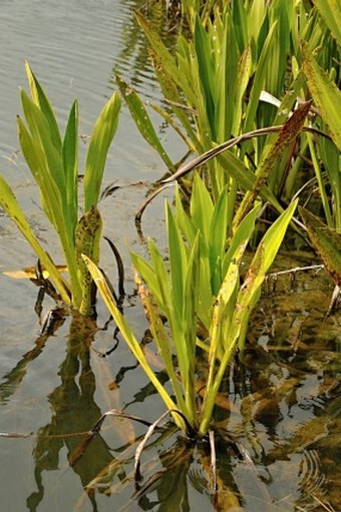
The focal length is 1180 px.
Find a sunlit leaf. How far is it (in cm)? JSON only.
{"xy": [99, 149], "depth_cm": 232.0}
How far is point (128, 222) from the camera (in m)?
2.868
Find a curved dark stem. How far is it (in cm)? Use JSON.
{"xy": [227, 146], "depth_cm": 233.3}
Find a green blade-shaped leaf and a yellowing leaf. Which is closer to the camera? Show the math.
Green blade-shaped leaf: at (129, 336), depth ≈ 201.1 cm
Yellowing leaf: at (32, 273), depth ≈ 250.7 cm
Comparison: 201.1 < 250.7
Answer: green blade-shaped leaf
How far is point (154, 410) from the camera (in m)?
2.098
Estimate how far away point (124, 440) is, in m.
2.017
